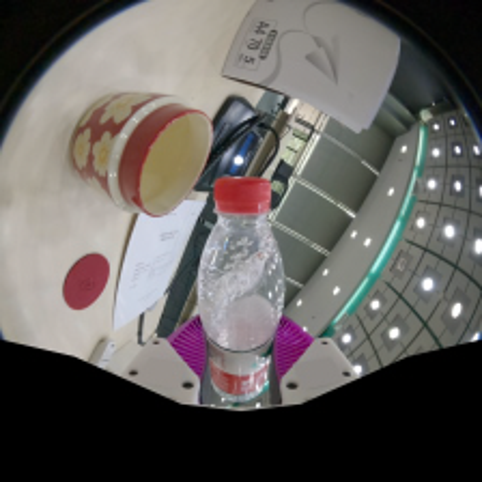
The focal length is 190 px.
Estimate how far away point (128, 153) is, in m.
0.075
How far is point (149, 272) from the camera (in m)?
0.339
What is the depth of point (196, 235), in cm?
178.5
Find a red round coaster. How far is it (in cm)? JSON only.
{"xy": [87, 280], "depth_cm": 17.1}
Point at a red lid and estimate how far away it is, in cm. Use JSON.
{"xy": [244, 192], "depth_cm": 8.5}
